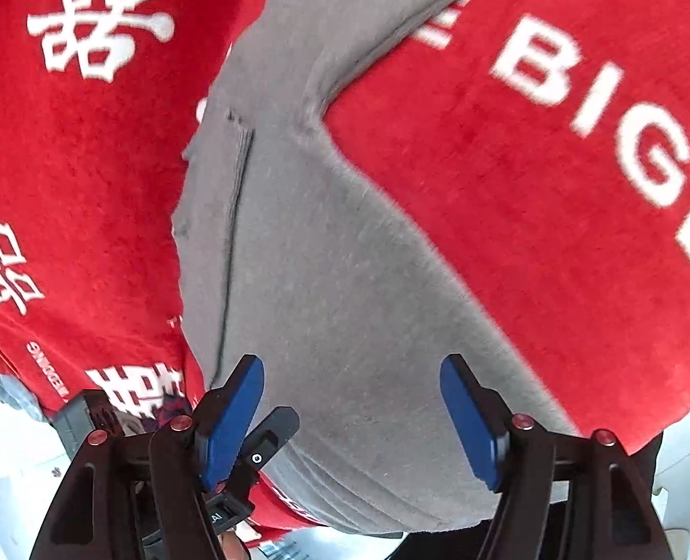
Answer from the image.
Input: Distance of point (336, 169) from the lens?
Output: 6 inches
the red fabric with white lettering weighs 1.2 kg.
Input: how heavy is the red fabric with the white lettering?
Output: 1.2 kg
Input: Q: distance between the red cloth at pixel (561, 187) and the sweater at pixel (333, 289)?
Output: 5 inches
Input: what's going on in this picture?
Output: a gripper with two blue-padded fingers is over a grey garment lying on red fabric with white lettering and chinese characters.
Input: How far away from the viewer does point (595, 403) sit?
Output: 4 inches
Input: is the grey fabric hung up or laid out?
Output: it's laid out over the red cloth.
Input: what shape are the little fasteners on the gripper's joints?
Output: small and round
